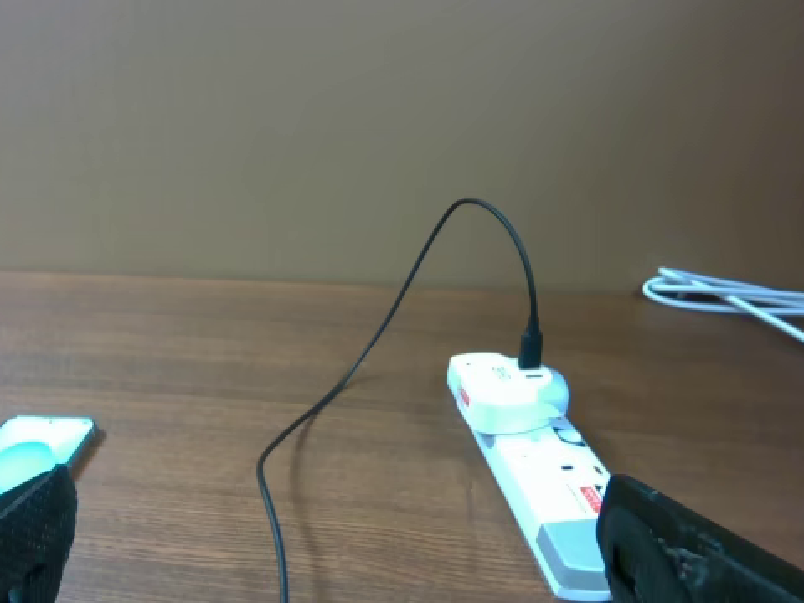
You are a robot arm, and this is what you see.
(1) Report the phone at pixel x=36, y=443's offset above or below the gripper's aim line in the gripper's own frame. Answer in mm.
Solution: Down by 172 mm.
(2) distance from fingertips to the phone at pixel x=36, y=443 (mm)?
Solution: About 350 mm.
